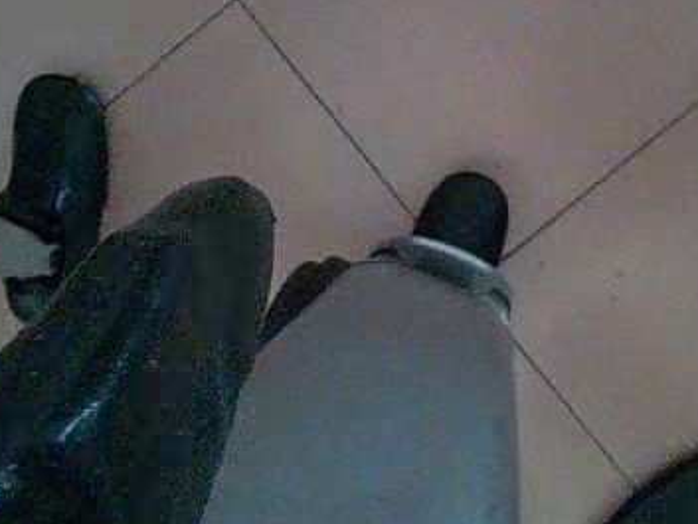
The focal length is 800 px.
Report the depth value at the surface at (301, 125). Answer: about 62.6 centimetres
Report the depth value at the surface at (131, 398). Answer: about 6.7 centimetres
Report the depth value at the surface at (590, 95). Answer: about 58.1 centimetres
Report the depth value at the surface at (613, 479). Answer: about 62.7 centimetres
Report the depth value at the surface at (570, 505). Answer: about 63.7 centimetres
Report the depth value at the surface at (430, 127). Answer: about 60.7 centimetres
